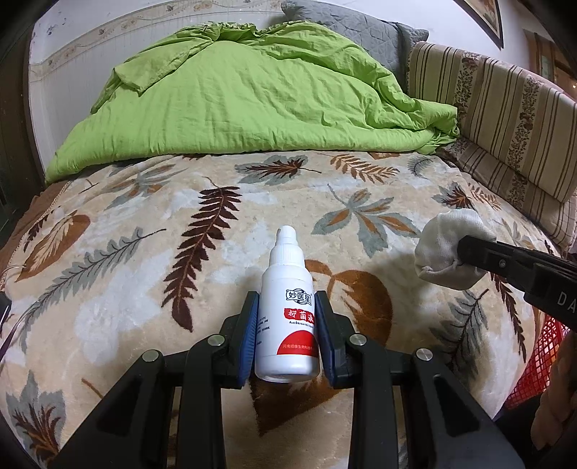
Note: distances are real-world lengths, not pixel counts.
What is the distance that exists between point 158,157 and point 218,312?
394mm

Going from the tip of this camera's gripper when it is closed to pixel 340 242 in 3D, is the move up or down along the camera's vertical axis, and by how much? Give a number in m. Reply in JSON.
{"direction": "up", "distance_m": 0.032}

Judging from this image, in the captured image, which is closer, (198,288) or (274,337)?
(274,337)

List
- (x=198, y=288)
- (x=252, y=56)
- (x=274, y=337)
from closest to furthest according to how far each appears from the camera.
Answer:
(x=274, y=337)
(x=198, y=288)
(x=252, y=56)

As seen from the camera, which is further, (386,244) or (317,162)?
(317,162)

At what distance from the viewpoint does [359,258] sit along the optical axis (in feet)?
0.731

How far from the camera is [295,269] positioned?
0.116 meters

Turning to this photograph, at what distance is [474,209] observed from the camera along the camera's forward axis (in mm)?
326

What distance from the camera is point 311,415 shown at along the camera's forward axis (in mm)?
105

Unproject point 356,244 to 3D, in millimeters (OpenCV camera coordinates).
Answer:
(78, 5, 241)

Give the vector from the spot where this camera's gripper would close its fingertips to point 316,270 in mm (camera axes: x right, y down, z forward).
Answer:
(28, -6, 78)

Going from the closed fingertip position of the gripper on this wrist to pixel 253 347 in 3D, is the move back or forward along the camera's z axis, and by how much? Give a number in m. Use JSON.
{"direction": "back", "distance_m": 0.042}

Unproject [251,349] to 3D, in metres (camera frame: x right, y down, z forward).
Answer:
(-0.015, 0.046, 0.085)

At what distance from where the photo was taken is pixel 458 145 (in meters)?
0.537

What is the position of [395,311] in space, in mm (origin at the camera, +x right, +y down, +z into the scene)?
(94, 62, 168)

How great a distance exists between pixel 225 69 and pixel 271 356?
612 mm

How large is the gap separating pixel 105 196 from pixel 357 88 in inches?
28.46

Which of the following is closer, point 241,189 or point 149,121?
point 241,189

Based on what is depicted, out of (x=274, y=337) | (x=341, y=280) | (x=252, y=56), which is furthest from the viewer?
(x=252, y=56)

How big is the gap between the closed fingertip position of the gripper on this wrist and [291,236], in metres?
0.041

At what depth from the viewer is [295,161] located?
0.420 m

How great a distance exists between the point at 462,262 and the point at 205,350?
0.158 meters

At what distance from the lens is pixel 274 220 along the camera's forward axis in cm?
26.7

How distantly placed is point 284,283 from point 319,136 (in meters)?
0.448

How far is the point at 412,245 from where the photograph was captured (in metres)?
0.242

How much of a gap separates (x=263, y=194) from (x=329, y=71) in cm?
55.0

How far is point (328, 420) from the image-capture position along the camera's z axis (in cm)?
10.2
